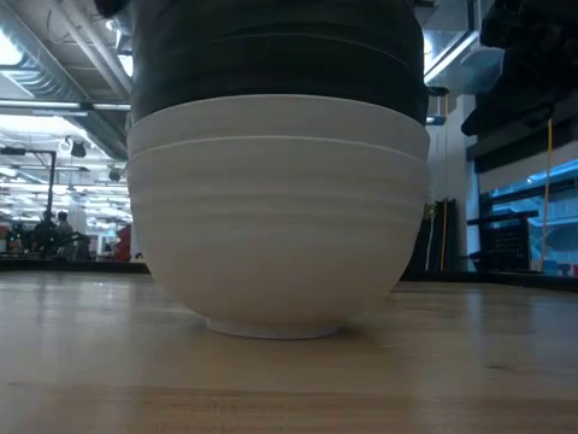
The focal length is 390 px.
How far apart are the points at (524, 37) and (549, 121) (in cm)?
9.4
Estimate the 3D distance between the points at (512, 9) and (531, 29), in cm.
2.8
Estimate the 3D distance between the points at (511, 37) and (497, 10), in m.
0.035
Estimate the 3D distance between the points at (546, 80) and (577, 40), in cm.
5.4
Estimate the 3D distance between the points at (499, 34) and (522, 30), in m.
0.025
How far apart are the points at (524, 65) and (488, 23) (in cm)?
7.5
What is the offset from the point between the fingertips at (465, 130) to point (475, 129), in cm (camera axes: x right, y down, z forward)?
0.4, 0.1, -1.1
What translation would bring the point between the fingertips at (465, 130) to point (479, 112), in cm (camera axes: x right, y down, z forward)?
0.7, -1.5, -1.3
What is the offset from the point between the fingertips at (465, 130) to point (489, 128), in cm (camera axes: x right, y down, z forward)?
2.1, -0.1, -0.6
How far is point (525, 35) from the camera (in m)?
0.384
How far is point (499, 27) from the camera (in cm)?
39.5
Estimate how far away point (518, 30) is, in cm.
38.4
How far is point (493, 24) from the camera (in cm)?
39.6
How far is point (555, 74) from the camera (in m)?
0.340
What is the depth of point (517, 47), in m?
0.407
